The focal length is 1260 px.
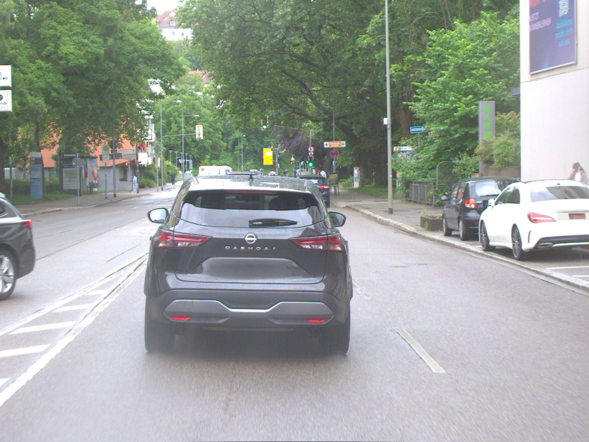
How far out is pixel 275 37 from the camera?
234 feet

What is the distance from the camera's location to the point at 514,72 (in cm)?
5045

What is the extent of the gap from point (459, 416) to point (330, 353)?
1478 millimetres

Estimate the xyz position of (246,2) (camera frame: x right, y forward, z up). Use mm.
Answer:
(-2733, 70924, 12221)

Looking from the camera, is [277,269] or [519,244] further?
[519,244]

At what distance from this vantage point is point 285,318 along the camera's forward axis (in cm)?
1019

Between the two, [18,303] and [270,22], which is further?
[270,22]

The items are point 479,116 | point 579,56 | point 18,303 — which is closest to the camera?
point 18,303

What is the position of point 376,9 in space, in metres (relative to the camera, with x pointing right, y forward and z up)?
(4.53, 69.51, 11.56)

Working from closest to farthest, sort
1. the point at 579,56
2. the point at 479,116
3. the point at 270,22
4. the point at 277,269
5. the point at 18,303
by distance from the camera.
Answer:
the point at 277,269, the point at 18,303, the point at 579,56, the point at 479,116, the point at 270,22

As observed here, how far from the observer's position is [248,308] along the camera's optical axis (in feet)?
33.2

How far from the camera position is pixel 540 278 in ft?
65.8

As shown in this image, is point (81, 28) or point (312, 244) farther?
point (81, 28)

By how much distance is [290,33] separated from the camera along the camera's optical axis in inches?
2801

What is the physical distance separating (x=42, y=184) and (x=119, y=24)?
1424 centimetres

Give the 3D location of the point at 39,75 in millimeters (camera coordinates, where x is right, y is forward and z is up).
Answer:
(-12179, 60205, 6893)

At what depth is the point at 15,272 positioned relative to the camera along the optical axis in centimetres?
1567

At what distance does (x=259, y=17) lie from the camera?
249ft

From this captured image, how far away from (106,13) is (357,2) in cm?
1381

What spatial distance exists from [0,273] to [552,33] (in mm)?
24425

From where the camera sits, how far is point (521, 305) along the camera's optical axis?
53.9 ft

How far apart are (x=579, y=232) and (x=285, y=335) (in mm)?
12795

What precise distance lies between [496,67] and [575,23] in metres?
15.4
